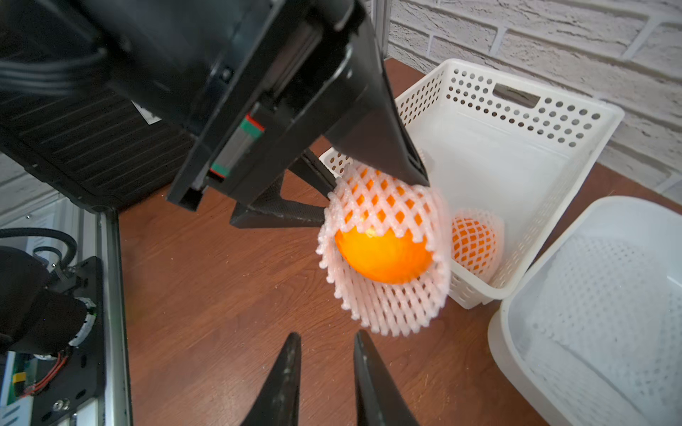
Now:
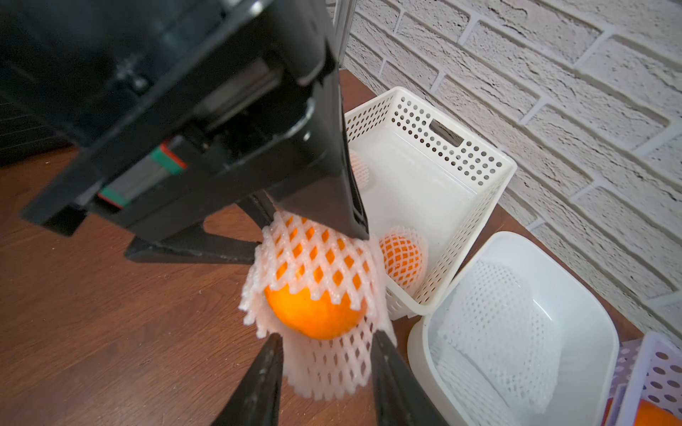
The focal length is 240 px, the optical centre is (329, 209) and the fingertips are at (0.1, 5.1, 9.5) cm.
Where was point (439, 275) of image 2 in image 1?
[519, 255]
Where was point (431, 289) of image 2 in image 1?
[510, 271]
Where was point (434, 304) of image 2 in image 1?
[514, 285]
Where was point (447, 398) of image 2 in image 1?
[541, 393]
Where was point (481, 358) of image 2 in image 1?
[588, 349]
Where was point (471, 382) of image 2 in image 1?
[575, 377]
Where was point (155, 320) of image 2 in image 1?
[244, 311]
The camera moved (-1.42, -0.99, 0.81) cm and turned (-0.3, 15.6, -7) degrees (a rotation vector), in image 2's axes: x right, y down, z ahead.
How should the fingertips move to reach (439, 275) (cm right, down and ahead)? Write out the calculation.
Same point in image 1: (519, 255)
Lens distortion: small
Without the rotation = (519, 255) rotated by (0.3, -15.6, 7) degrees = (424, 263)
Parallax in x = 424 - 439 = -15 px
Pixels from centre = 424 - 329 = 95 px
Depth = (focal length × move right - pixels from centre × move ahead) / parallax = (240 × (-1.42) - 95 × 0.81) / (-15) = (-340.8 - 76.95) / (-15) = -417.75 / (-15) = 27.9 cm
Right of the camera ≈ 12.8 cm
Down from the camera ≈ 7.2 cm
Offset = (right, down, depth) - fingertips = (12.8, 7.2, 27.9) - (0.1, 5.1, 9.5) = (12.7, 2.1, 18.4) cm
Would closing now pinch that exact spot? no
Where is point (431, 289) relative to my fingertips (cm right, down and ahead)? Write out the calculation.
Same point in image 1: (510, 271)
Lens distortion: small
Without the rotation = (510, 271) rotated by (0.3, -15.6, 7) degrees = (416, 276)
Parallax in x = 416 - 431 = -15 px
Pixels from centre = 416 - 329 = 87 px
Depth = (focal length × move right - pixels from centre × move ahead) / parallax = (240 × (-1.42) - 87 × 0.81) / (-15) = (-340.8 - 70.47) / (-15) = -411.27 / (-15) = 27.4 cm
Right of the camera ≈ 11.8 cm
Down from the camera ≈ 8.6 cm
Offset = (right, down, depth) - fingertips = (11.8, 8.6, 27.4) - (0.1, 5.1, 9.5) = (11.7, 3.5, 17.9) cm
Would closing now pinch that exact spot? no
